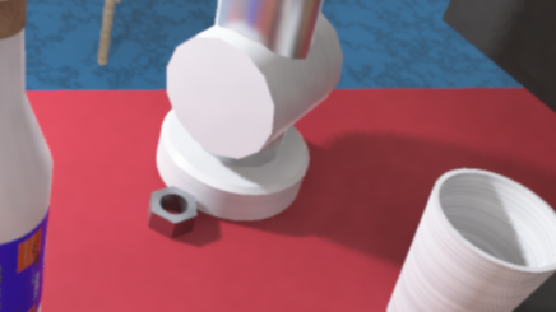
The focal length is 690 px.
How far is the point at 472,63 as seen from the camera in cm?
251.2

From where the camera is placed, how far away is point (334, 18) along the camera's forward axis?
8.236 feet

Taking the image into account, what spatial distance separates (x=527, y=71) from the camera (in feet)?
1.778

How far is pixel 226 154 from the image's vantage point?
47.7 cm

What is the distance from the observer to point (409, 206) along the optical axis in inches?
22.83

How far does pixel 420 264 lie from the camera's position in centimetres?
43.2

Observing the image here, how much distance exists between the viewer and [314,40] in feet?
1.572

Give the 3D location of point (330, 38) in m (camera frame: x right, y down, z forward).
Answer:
(0.037, -0.084, 0.495)

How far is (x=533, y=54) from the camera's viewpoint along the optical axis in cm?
53.5

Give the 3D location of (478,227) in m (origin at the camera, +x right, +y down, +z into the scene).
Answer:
(0.130, 0.046, 0.470)

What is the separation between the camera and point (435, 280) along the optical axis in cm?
42.3
